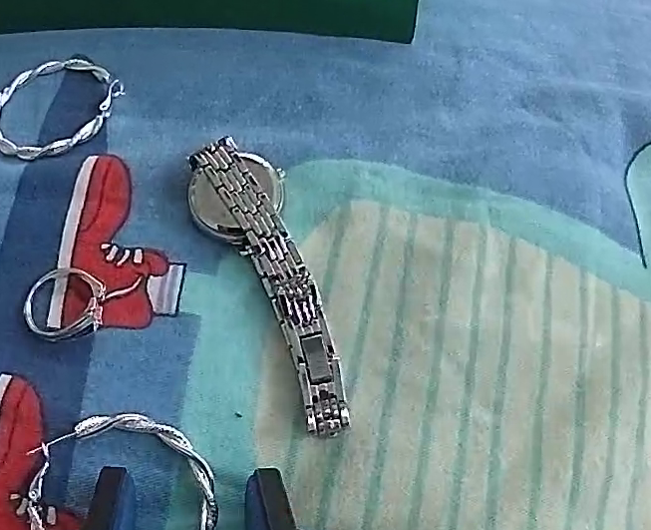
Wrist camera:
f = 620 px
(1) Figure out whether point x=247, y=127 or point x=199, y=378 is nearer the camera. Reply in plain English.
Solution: Should be point x=199, y=378.
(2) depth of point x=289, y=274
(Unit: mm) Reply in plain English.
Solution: That's 138 mm.
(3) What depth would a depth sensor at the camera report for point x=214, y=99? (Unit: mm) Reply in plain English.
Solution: Its depth is about 168 mm.
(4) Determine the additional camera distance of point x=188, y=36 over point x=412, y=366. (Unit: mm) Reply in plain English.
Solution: About 55 mm further away.
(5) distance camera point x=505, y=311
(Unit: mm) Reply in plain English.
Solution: 137 mm or so.
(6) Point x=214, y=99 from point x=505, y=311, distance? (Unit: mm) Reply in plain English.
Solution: The distance is about 97 mm.
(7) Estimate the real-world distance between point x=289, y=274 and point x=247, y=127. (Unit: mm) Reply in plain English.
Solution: About 48 mm apart.
